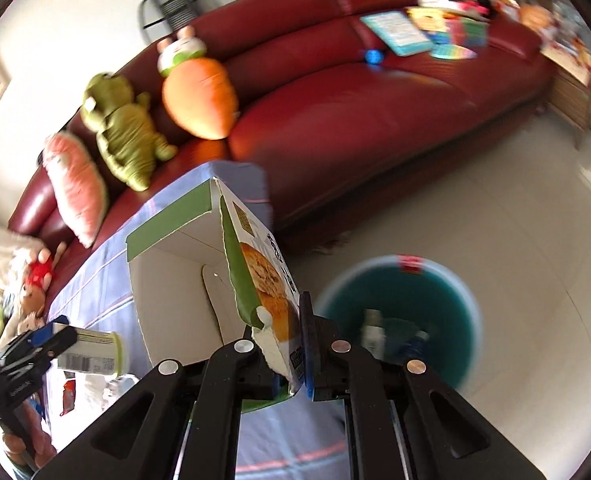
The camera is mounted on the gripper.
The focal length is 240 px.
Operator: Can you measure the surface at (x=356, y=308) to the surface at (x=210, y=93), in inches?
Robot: Roughly 30.6 inches
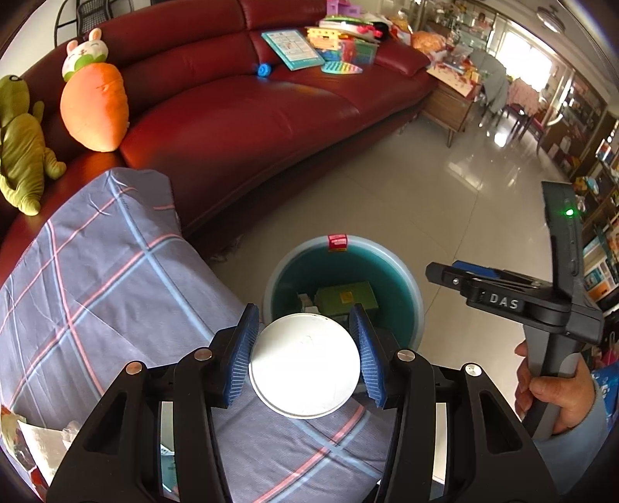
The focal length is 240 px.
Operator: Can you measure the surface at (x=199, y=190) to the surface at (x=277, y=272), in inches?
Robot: Roughly 11.0 inches
